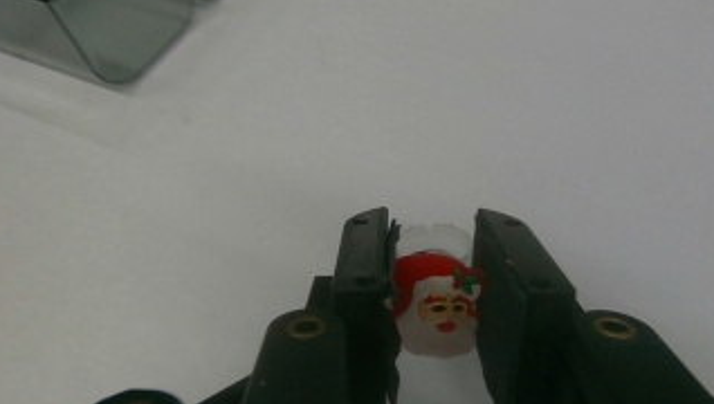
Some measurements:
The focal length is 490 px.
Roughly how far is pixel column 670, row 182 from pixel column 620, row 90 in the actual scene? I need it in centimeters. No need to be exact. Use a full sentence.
As the crow flies, pixel column 670, row 182 to pixel column 620, row 90 is 5 centimeters.
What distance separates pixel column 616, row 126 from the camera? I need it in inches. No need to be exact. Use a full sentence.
Pixel column 616, row 126 lies at roughly 7 inches from the camera.
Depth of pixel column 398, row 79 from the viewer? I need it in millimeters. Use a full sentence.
Along the camera's viewing axis, pixel column 398, row 79 is 203 millimeters out.
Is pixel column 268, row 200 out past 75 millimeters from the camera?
yes
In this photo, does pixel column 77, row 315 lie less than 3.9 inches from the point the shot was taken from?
no
